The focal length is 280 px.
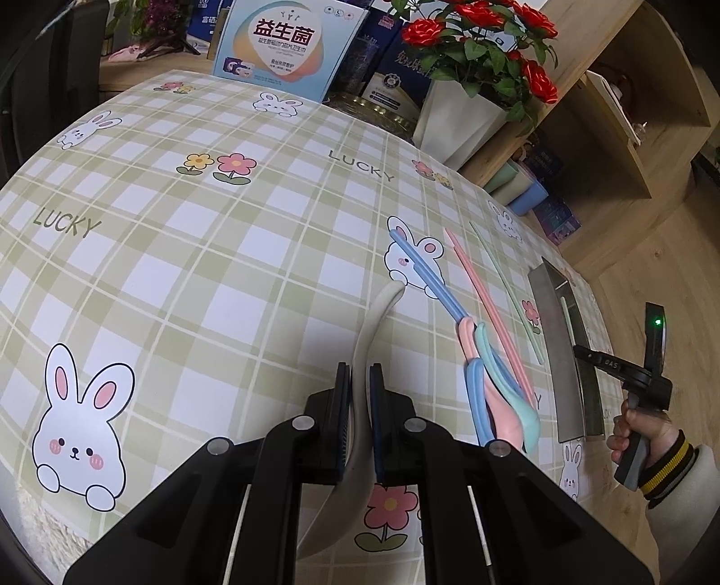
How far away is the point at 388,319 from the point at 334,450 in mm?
152

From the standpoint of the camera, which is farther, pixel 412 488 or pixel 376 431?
pixel 412 488

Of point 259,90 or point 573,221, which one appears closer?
point 259,90

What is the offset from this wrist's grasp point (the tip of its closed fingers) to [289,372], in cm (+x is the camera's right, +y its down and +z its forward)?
(-4.2, 1.1, 3.3)

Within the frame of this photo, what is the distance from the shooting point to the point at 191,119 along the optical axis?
0.25 meters

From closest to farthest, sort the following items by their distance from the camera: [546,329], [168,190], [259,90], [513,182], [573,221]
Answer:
[168,190] < [546,329] < [259,90] < [513,182] < [573,221]

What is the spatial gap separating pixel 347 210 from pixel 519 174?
487 mm

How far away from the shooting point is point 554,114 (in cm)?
54.7

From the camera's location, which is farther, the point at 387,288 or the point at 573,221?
the point at 573,221

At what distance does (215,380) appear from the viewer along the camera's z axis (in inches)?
5.52

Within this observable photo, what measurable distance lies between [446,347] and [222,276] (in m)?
0.19

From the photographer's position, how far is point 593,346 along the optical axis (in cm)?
43.0

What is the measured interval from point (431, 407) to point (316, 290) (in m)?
0.12

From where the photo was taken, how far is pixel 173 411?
0.12 metres

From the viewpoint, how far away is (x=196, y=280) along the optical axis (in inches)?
6.46

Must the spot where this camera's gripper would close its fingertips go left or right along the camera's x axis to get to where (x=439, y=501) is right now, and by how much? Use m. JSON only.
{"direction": "right", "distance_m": 0.019}

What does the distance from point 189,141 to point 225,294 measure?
203mm

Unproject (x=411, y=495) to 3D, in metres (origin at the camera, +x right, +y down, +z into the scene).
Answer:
(0.036, 0.133, 0.151)

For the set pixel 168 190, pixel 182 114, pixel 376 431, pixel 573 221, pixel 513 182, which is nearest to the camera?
pixel 376 431

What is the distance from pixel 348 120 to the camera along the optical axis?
0.40 metres

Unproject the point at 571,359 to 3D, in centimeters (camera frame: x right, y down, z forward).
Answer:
(26.8, 7.6, 26.6)

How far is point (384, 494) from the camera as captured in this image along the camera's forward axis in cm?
14.5

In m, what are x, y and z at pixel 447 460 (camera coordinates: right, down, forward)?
(0.023, 0.042, 0.062)

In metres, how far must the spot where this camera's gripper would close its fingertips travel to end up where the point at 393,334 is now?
0.09

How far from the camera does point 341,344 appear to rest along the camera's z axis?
189 mm

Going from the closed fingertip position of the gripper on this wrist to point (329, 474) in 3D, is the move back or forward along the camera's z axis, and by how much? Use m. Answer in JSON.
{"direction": "back", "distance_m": 0.065}

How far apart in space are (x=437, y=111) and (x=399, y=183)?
227mm
